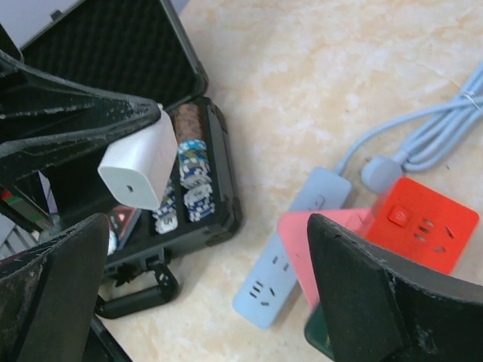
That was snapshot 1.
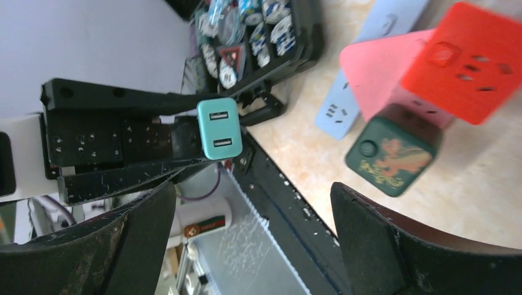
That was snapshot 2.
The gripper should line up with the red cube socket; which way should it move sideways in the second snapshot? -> Right
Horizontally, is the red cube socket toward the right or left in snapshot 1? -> Right
